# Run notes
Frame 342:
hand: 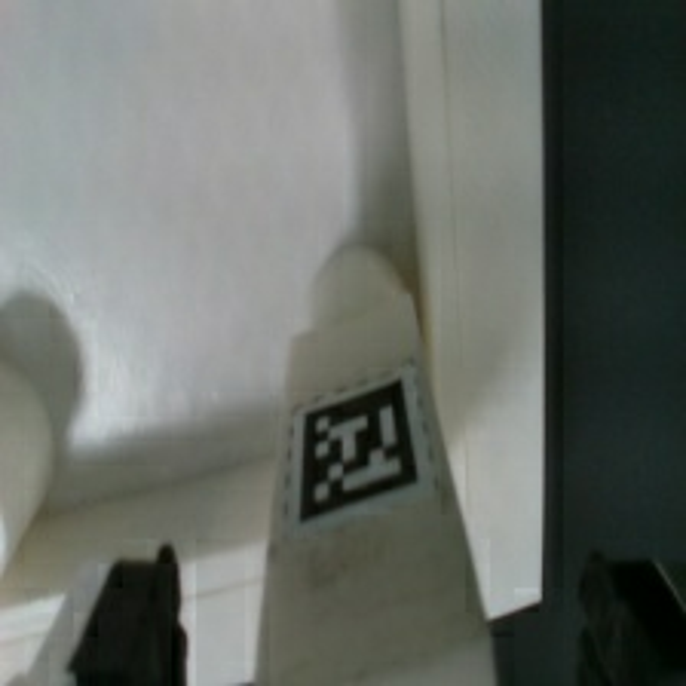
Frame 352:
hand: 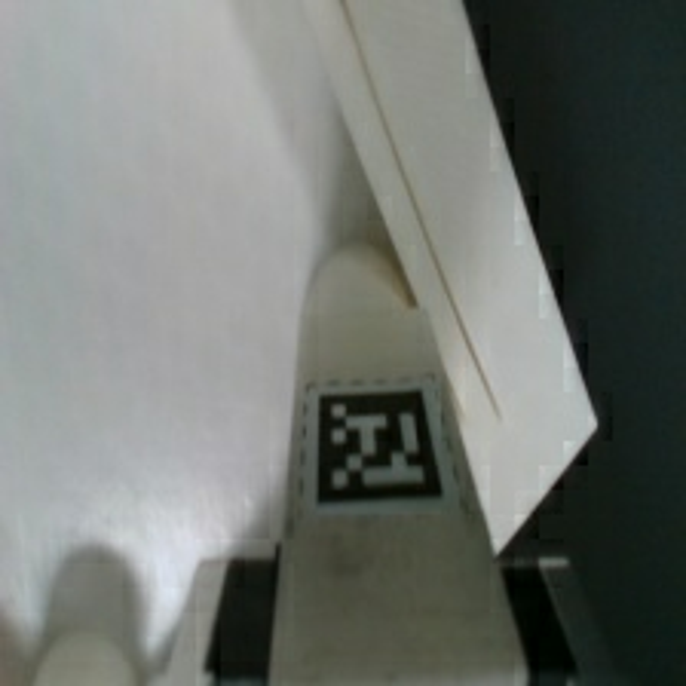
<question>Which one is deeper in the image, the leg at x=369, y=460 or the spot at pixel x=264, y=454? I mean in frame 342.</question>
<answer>spot at pixel x=264, y=454</answer>
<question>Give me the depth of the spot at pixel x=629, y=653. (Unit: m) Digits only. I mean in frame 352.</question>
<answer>0.185</answer>
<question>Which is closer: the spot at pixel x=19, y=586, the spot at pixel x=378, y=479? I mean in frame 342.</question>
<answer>spot at pixel x=378, y=479</answer>
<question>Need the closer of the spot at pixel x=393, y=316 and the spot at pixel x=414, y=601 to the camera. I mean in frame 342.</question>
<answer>spot at pixel x=414, y=601</answer>
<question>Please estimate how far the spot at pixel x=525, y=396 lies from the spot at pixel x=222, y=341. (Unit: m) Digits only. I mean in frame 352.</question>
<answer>0.083</answer>
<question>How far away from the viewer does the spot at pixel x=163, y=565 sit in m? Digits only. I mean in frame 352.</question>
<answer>0.151</answer>
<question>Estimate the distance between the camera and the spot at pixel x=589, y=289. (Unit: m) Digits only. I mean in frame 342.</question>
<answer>0.147</answer>
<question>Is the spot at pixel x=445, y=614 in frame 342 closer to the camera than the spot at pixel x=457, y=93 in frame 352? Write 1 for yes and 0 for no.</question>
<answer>1</answer>
